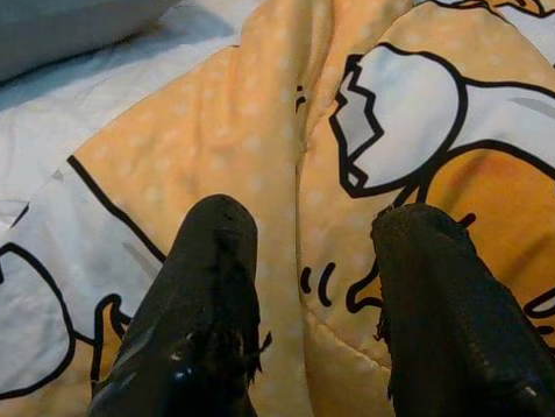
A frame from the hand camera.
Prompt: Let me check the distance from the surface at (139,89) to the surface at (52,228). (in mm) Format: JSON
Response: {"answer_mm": 153}

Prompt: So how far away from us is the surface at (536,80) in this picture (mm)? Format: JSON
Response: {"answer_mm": 307}

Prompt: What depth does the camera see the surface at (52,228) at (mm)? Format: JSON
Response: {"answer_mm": 327}

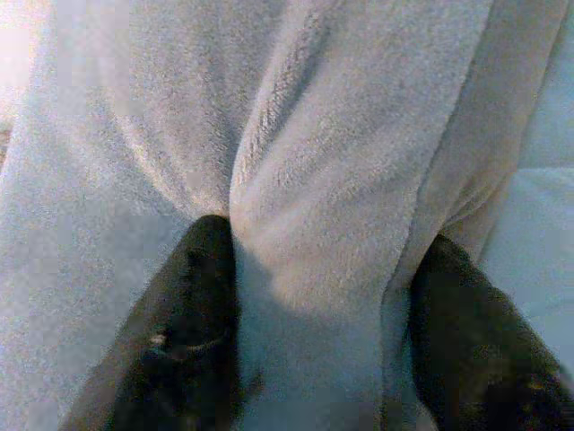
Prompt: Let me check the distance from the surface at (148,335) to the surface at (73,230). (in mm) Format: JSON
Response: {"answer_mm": 56}

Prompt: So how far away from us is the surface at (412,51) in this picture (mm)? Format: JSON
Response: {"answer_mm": 61}

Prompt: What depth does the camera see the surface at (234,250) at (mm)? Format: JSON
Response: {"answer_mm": 84}

